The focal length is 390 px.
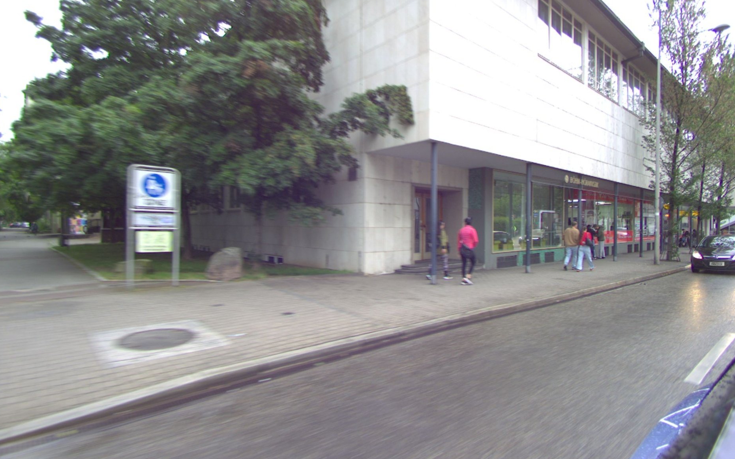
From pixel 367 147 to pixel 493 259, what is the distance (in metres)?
6.60

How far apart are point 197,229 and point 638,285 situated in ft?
68.6

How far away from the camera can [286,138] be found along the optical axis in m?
9.14

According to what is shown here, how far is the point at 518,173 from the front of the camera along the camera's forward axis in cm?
1646

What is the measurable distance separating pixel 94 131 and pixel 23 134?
2094mm

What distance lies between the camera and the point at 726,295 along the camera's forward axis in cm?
934

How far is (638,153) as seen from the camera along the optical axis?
66.6 ft

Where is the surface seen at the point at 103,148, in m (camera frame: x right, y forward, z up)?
(-7.63, 11.13, 2.24)

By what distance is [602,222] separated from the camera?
23.9 meters

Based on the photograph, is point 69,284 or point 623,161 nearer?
point 69,284

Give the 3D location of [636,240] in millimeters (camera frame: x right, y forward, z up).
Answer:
(17467, 25904, -705)

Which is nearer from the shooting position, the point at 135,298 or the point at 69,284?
the point at 135,298

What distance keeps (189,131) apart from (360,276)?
5.60 m

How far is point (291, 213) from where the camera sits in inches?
378

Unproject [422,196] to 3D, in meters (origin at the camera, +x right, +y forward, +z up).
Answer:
(1.98, 14.16, 1.15)

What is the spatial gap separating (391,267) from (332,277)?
2519 mm

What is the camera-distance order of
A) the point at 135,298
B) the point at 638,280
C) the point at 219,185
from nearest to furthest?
the point at 135,298
the point at 219,185
the point at 638,280

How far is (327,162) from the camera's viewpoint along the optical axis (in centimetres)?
1022

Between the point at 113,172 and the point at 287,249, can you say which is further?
the point at 287,249

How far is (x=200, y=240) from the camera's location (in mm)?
22108

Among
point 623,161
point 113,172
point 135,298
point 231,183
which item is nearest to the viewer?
point 135,298

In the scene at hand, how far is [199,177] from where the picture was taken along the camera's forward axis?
33.9 ft

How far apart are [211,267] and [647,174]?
75.7ft
